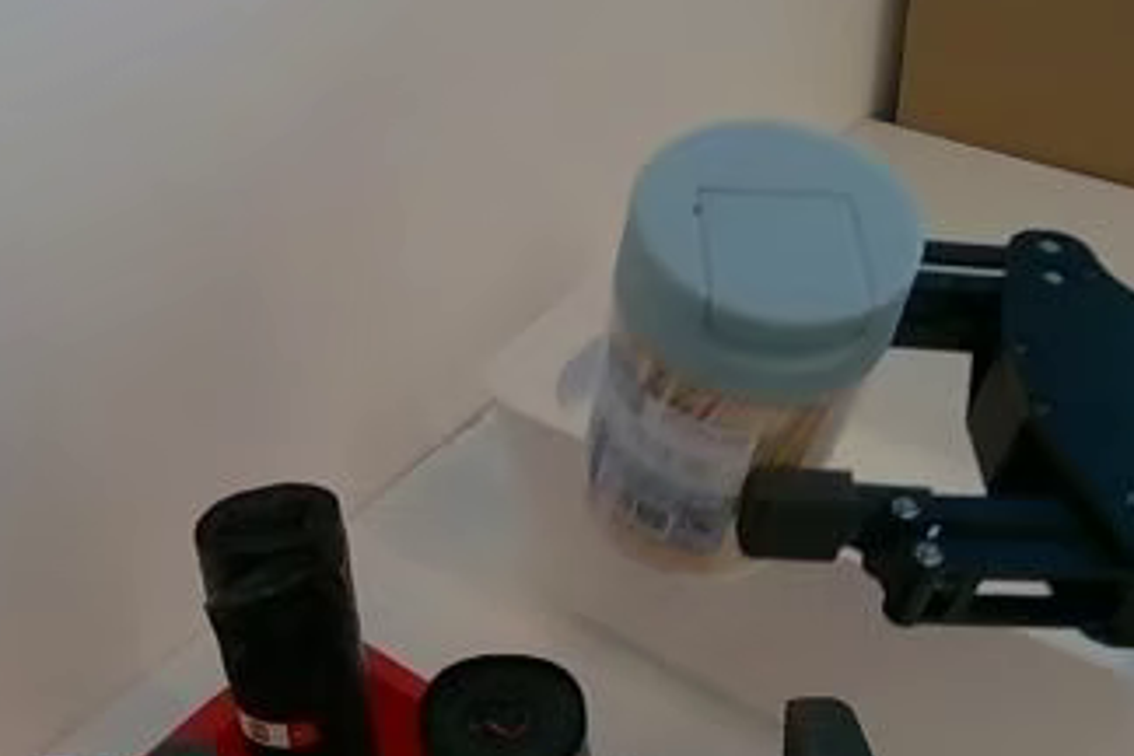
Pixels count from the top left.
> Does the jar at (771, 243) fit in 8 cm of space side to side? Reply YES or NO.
YES
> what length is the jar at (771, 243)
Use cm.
About 9.0 cm
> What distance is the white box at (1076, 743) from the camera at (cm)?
About 45.0 cm
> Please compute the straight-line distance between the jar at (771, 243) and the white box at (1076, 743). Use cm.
About 30.8 cm
